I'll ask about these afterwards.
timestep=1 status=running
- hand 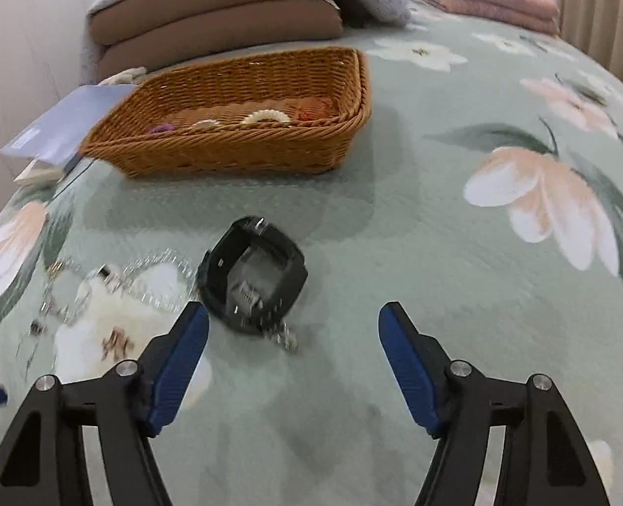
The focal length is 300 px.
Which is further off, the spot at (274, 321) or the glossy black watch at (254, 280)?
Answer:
the glossy black watch at (254, 280)
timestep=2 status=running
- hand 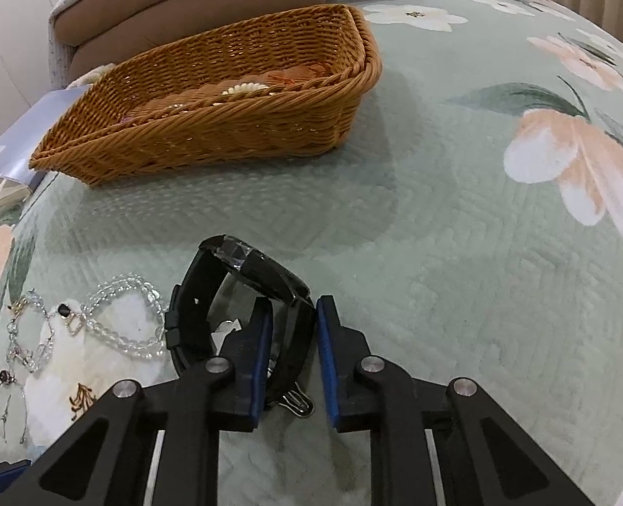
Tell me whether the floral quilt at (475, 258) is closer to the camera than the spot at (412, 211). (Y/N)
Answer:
Y
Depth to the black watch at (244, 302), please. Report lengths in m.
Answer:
0.142 m
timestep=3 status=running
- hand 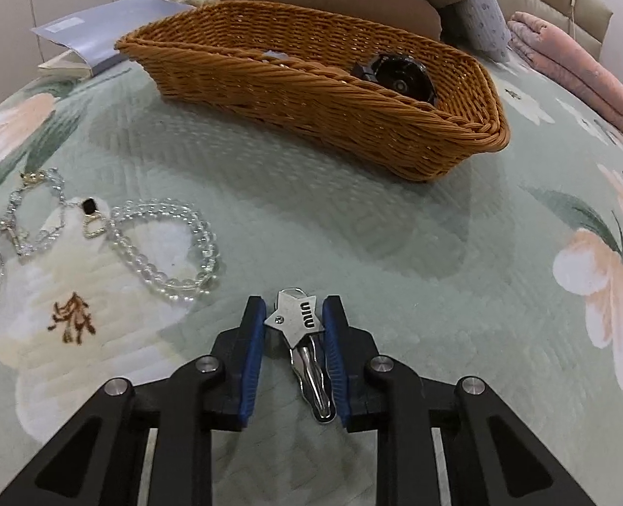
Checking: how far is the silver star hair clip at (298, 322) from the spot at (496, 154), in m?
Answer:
0.245 m
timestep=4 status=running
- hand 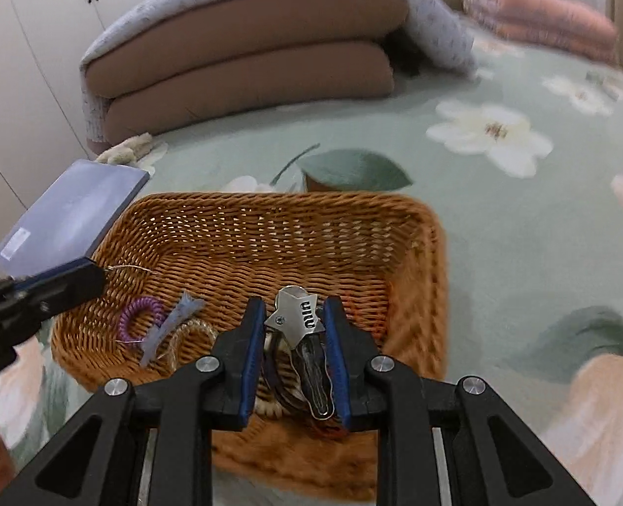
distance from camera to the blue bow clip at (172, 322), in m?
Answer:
0.221 m
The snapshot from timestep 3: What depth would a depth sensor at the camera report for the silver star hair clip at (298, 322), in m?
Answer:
0.119 m
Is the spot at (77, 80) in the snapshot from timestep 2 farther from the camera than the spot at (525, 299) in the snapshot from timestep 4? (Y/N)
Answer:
Y
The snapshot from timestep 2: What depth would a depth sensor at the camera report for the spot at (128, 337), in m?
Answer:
0.139 m
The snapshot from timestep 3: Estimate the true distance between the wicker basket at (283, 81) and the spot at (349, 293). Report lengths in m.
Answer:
0.110 m
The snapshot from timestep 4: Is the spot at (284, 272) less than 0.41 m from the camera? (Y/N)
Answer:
Y
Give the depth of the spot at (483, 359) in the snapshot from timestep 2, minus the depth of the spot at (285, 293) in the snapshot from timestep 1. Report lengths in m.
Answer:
-0.054 m
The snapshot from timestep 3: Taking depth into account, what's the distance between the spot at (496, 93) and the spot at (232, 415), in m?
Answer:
0.234 m
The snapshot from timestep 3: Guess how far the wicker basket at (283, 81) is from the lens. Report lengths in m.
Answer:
0.136 m
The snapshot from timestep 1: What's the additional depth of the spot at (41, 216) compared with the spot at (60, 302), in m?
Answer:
0.077 m
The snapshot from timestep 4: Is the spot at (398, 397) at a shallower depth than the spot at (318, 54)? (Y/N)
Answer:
Y
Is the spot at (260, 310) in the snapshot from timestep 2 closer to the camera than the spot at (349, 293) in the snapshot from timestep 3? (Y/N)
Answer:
Y
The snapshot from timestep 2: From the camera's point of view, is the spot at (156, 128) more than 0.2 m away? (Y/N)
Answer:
N
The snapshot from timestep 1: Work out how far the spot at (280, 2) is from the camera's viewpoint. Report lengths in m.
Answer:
0.487 m
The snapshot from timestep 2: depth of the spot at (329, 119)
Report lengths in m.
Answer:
0.152 m
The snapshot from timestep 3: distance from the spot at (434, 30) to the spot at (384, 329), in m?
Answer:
0.604 m
